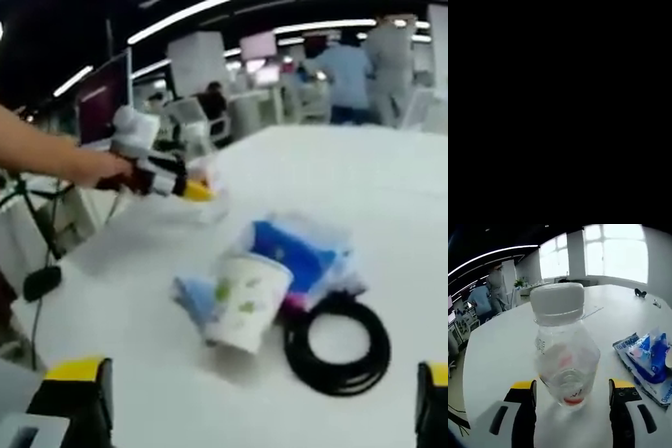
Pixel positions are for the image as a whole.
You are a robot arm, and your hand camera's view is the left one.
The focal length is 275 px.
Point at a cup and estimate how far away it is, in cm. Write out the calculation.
Location: (246, 299)
Edge pixels: (232, 345), (262, 257)
Apparent size = sqrt((262 - 232)**2 + (345 - 257)**2) = 93 px
True size ~ 8.2 cm
Distance from the camera = focal length * true size / apparent size = 275 * 8.2 / 93 = 24.2 cm
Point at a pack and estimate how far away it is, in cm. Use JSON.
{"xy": [300, 249], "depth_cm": 30.7}
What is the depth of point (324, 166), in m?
0.64
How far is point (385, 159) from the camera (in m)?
0.65
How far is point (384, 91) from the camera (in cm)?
208.3
